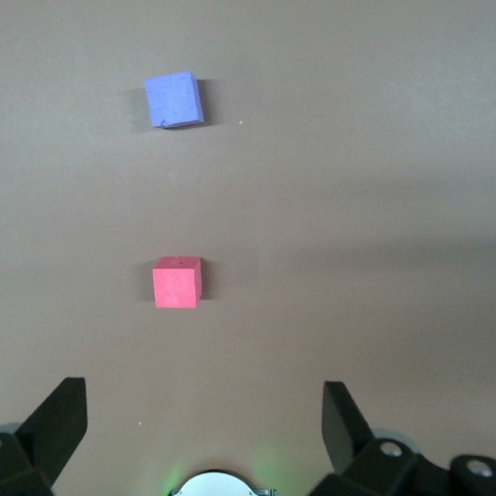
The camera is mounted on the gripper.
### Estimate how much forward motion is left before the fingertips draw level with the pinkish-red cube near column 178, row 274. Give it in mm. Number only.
402

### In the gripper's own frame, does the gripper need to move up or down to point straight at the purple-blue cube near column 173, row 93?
up

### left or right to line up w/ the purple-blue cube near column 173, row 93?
left

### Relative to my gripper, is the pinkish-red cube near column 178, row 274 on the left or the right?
left

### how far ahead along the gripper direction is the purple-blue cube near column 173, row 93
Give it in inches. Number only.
14.2

